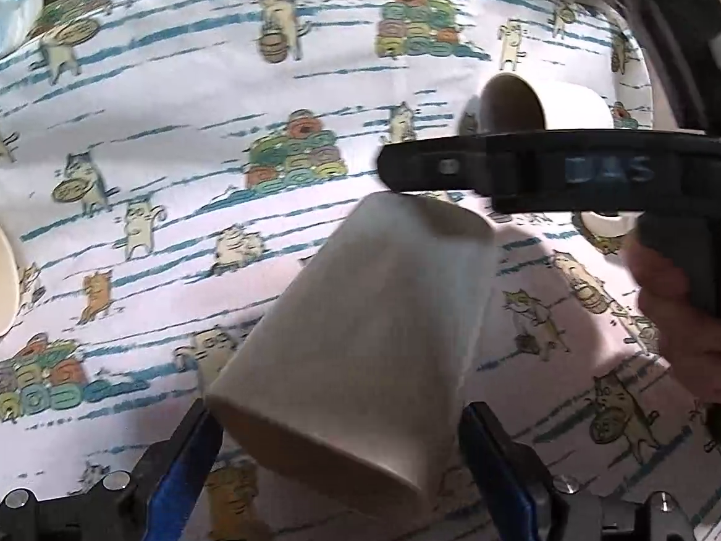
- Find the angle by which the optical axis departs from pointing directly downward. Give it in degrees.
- About 45°
